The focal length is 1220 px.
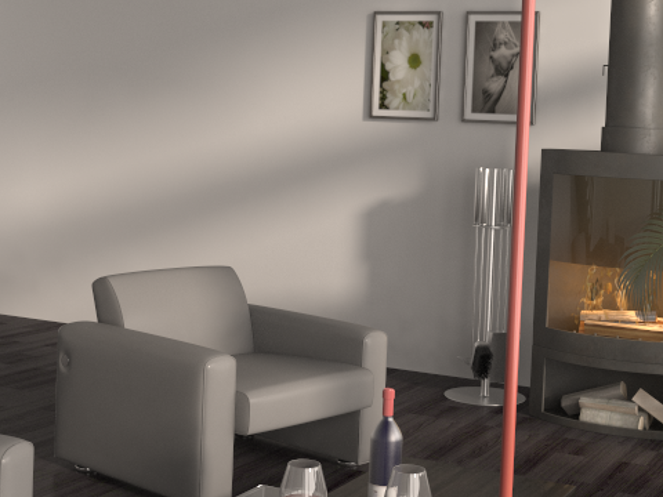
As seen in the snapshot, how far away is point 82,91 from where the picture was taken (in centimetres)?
752

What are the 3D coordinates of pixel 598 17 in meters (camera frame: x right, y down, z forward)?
(1.33, -1.15, 6.00)

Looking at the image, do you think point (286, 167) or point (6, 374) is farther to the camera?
point (286, 167)

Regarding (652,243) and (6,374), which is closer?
(652,243)

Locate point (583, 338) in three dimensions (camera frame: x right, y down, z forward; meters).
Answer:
(1.12, 0.40, 5.43)

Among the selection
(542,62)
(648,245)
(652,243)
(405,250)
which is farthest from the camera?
(405,250)

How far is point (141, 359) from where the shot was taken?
4.26 meters

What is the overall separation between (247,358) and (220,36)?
9.28 ft

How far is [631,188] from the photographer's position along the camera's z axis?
526cm

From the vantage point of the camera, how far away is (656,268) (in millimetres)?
4819

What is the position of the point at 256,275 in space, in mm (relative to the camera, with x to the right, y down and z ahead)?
(-429, 151, 7032)

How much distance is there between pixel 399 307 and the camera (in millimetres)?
6627

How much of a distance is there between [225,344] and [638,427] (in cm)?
187

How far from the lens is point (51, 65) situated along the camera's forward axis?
25.0 feet

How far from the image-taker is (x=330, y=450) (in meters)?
4.78

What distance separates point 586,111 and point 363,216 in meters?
1.36

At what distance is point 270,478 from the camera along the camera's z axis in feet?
15.1

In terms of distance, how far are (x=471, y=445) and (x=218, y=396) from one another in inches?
57.4

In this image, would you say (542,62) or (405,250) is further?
(405,250)

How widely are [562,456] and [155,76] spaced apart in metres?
3.52

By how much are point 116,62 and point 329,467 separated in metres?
3.52

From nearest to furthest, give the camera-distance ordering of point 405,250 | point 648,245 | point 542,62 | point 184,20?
point 648,245
point 542,62
point 405,250
point 184,20

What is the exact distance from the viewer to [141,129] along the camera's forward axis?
24.1 feet
